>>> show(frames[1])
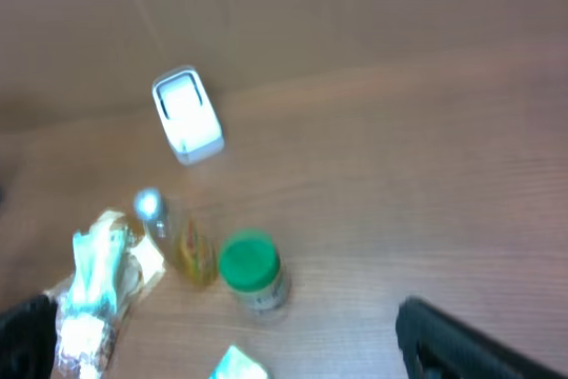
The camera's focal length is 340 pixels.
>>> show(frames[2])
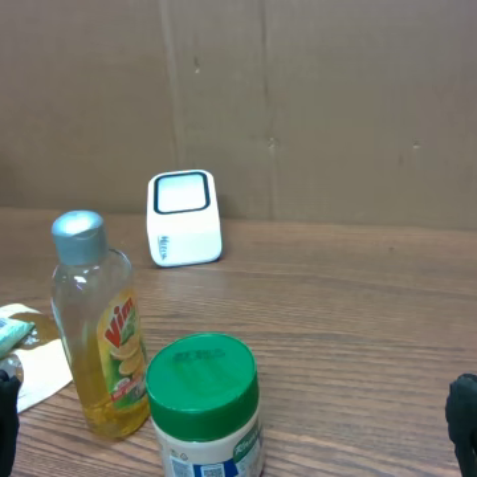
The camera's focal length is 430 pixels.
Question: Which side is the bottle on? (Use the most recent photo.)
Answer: left

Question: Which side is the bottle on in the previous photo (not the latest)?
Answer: left

